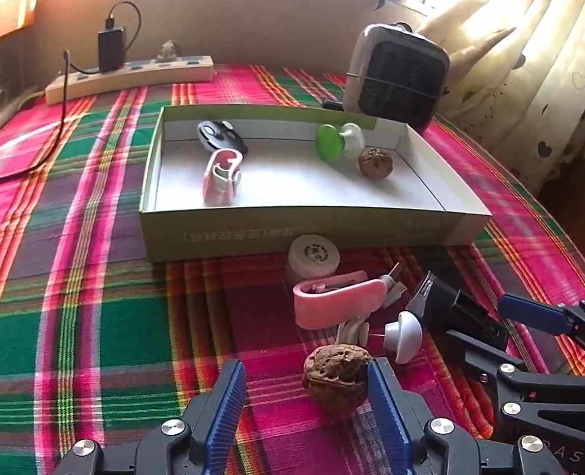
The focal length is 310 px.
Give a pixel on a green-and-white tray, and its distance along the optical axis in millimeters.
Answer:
[305, 234], 173 millimeters

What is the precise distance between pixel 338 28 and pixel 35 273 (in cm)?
63.4

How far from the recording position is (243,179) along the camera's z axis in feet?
0.755

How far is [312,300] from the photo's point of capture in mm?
138

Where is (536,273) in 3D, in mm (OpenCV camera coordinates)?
(232, 25, 234)

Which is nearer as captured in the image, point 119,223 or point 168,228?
point 168,228

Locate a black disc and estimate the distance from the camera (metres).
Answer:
(220, 136), 0.234 metres

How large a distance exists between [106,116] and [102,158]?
0.351ft

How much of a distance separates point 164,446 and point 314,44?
65.9 cm

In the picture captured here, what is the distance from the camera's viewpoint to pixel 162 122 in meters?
0.233

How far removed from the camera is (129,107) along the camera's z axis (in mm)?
314

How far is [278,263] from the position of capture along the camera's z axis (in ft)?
0.584

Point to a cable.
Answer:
(353, 334)

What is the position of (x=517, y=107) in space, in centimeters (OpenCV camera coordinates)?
(55.6, -35.8, 60.1)

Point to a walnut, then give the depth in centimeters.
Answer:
(375,161), 25.4 centimeters

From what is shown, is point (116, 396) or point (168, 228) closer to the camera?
point (116, 396)

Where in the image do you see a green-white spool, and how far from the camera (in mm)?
[338, 141], 253 mm

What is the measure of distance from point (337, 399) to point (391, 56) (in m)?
0.346

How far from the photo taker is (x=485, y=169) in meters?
0.384

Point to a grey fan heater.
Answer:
(398, 74)

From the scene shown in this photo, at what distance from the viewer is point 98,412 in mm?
101

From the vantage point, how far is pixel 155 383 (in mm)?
117

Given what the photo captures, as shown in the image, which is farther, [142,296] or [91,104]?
[91,104]
